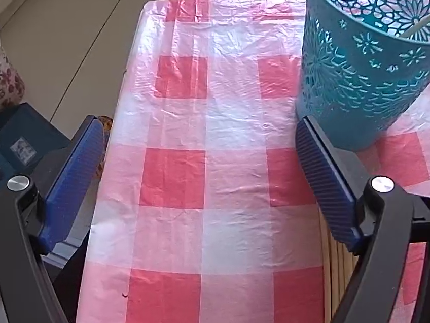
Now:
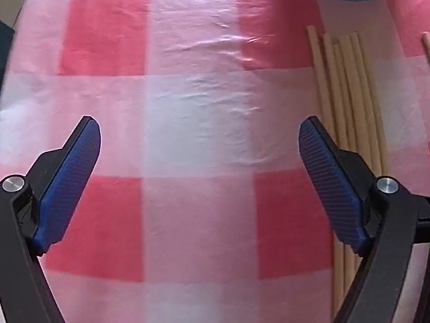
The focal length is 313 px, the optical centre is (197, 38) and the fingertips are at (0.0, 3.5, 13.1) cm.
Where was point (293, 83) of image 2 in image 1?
[302, 214]
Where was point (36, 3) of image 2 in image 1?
[118, 148]
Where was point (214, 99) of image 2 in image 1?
[249, 226]
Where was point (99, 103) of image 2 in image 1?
[170, 226]
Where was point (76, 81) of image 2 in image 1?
[153, 210]
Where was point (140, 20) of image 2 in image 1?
[199, 170]
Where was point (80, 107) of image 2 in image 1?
[157, 229]
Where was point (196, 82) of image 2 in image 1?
[238, 214]
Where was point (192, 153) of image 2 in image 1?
[234, 260]
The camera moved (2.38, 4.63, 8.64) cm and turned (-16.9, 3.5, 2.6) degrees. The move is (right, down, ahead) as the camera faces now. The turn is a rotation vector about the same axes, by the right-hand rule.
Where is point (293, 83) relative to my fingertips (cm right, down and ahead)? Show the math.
Match in image 1: (302, 214)
Lens distortion: too large to triangulate
Estimated depth ≈ 16.5 cm
Right of the camera ≈ 5.3 cm
Down from the camera ≈ 2.4 cm
From the fingertips = (right, down, depth) - fingertips = (5.3, 2.4, 16.5) - (0.0, 3.5, 13.1) = (5.3, -1.1, 3.4) cm
Would closing now pinch that exact spot? no
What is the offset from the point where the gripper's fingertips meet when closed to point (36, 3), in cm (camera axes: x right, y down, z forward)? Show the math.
Match in image 1: (118, 148)
Lens distortion: too large to triangulate
Estimated depth ≈ 19.3 cm
Right of the camera ≈ -11.0 cm
Down from the camera ≈ -2.4 cm
From the fingertips = (right, down, depth) - fingertips = (-11.0, -2.4, 19.3) - (0.0, 3.5, 13.1) = (-11.0, -5.9, 6.2) cm
Would closing now pinch that exact spot? no
